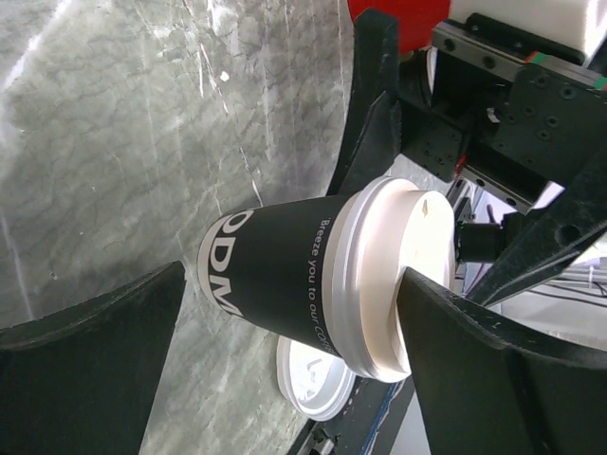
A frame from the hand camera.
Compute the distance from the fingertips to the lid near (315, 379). 0.169 meters
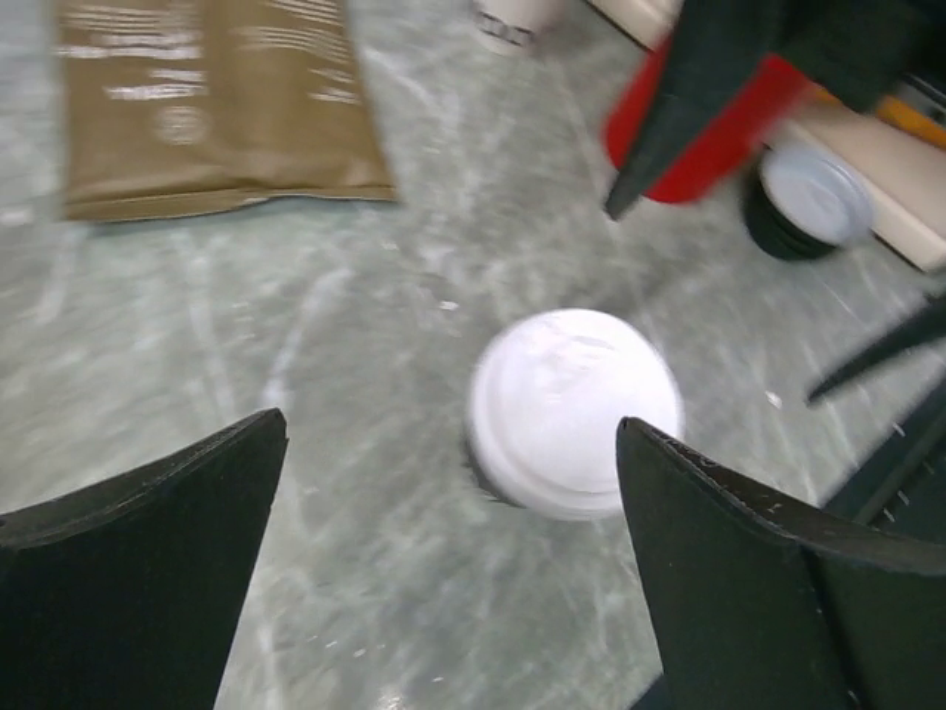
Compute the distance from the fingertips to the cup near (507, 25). 0.392 meters
